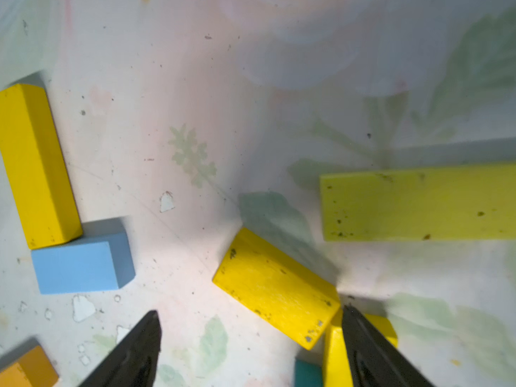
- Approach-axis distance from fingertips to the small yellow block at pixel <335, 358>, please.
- 0.7 centimeters
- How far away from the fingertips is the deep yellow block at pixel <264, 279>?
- 2.7 centimeters
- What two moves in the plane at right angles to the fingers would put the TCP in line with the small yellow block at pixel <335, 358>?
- Right by 4.5 centimeters, down by 3.8 centimeters
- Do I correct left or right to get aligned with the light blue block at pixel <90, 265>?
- Left
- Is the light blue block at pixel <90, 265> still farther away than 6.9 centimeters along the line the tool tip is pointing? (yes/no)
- No
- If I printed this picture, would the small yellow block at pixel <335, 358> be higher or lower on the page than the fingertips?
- Lower
